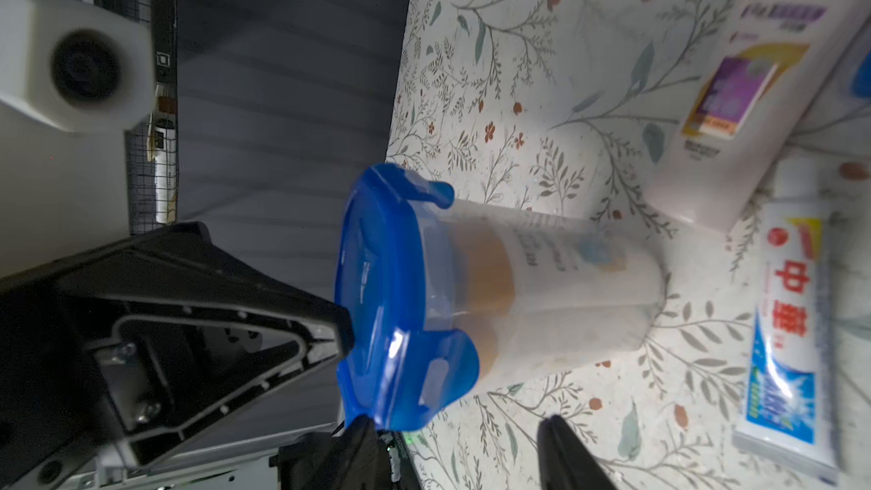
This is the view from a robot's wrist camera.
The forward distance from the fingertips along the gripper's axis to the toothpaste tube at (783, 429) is 0.9 in.
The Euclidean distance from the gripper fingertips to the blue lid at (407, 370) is 0.9 in.
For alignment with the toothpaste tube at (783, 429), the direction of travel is right.
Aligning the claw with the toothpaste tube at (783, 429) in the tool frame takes 4.7 in to the right and 1.1 in down.
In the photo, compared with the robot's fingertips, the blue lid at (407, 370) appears higher.
